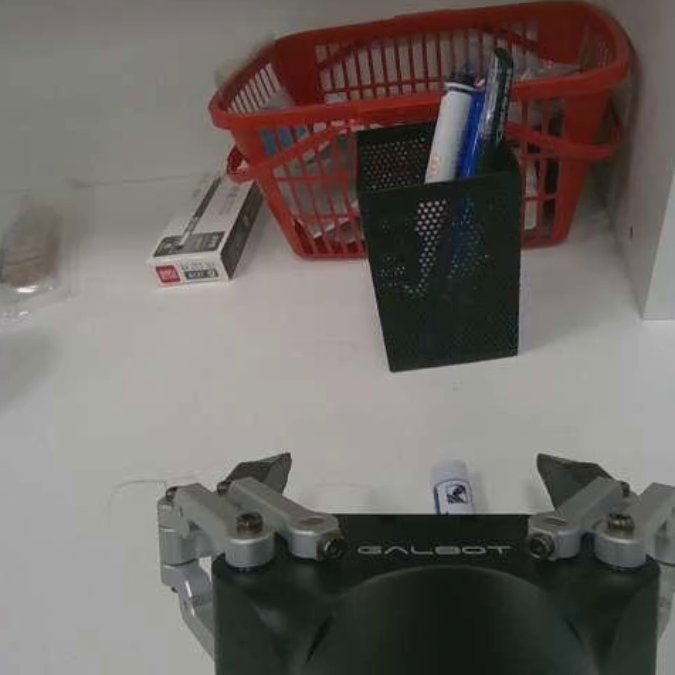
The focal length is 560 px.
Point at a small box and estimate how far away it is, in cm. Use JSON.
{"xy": [207, 229], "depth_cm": 41.5}
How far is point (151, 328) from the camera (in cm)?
37.2
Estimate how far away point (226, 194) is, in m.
0.454
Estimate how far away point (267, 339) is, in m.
0.347
